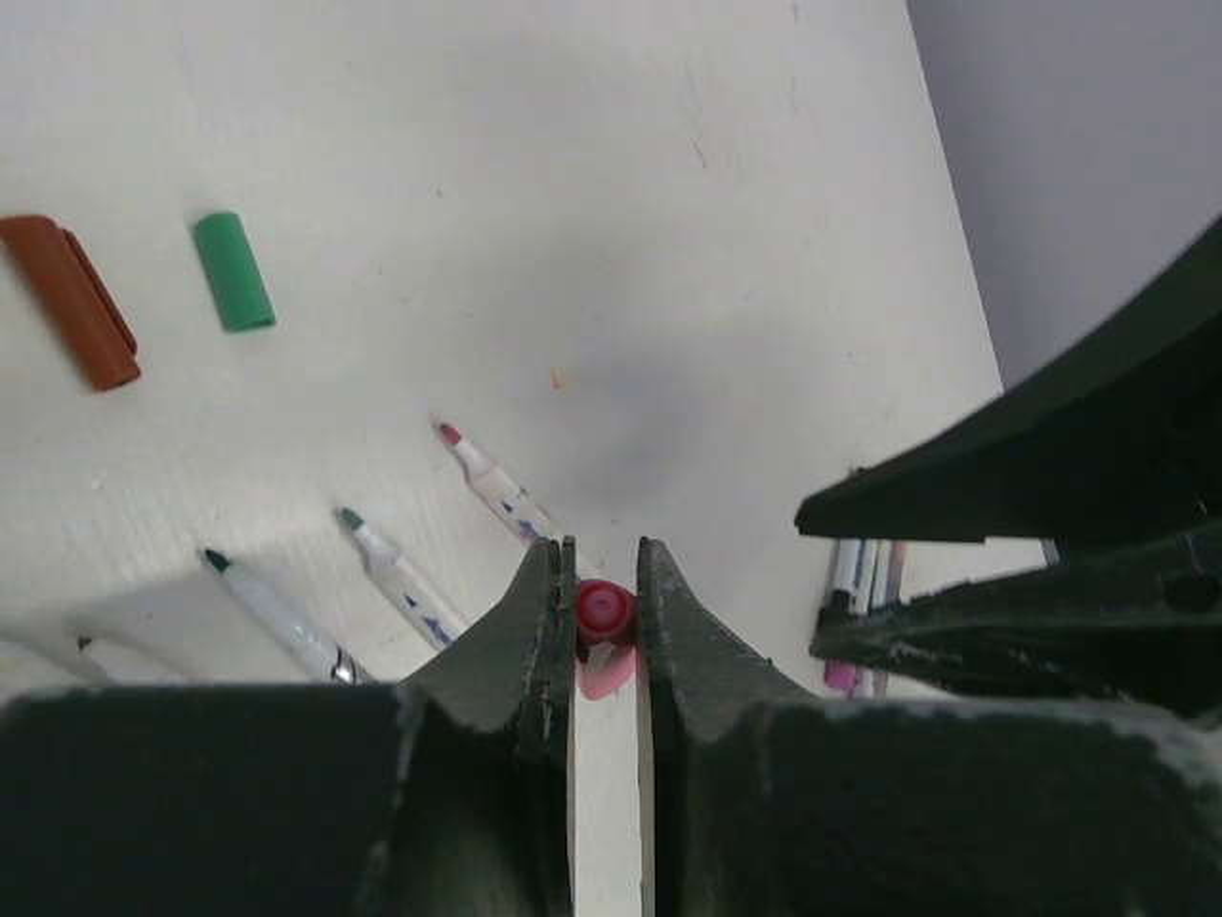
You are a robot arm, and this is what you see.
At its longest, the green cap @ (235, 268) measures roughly 3cm.
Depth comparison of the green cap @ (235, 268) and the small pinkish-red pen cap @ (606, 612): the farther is the green cap.
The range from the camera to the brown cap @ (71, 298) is 17cm.
